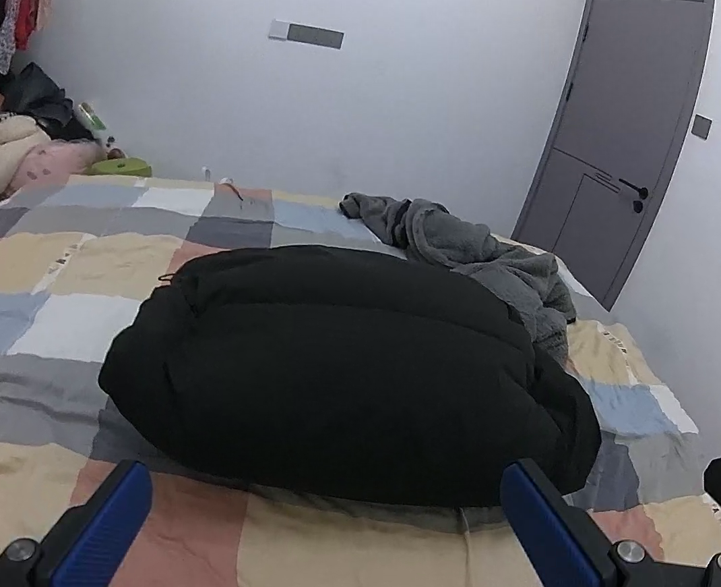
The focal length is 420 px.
Q: depth of the spot at [354, 88]
[feet] Number only.
A: 5.9
Q: depth of the spot at [478, 137]
[feet] Number only.
A: 6.6
Q: depth of the spot at [561, 235]
[feet] Number only.
A: 6.3
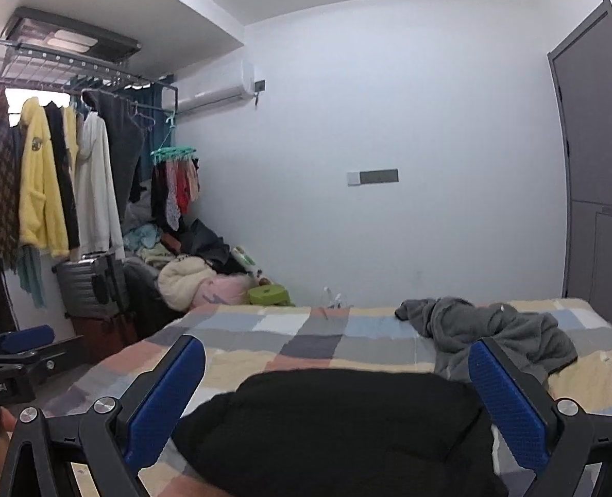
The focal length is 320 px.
Q: depth of the spot at [390, 292]
[feet] Number only.
A: 6.8
Q: depth of the spot at [543, 78]
[feet] Number only.
A: 4.6
Q: depth of the spot at [550, 346]
[feet] Number only.
A: 2.0
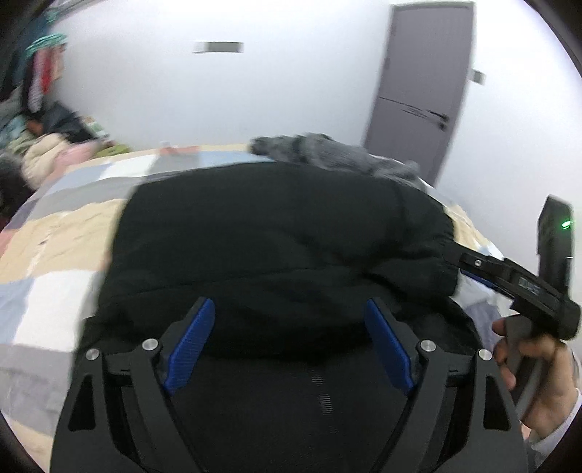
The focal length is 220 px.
Q: depth of the spot at [191, 349]
[feet] Number only.
A: 0.3
Q: depth of the spot at [210, 409]
[feet] Number only.
A: 0.5
Q: depth of the spot at [147, 175]
[feet] Number only.
A: 1.8
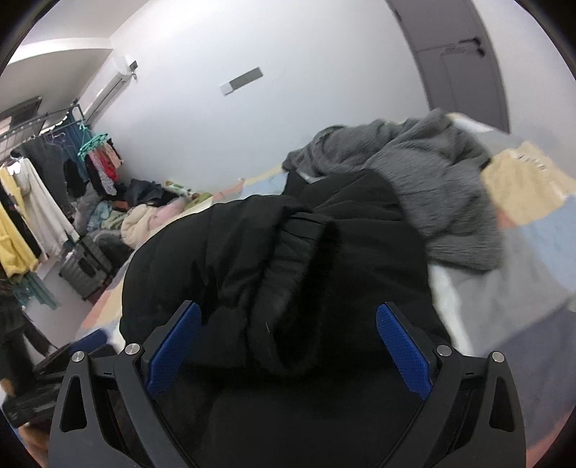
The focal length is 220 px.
Q: depth of the spot at [194, 185]
[feet] Number only.
A: 5.9
Q: depth of the spot at [237, 168]
[feet] Number only.
A: 5.7
Q: depth of the spot at [144, 190]
[feet] Number only.
A: 5.3
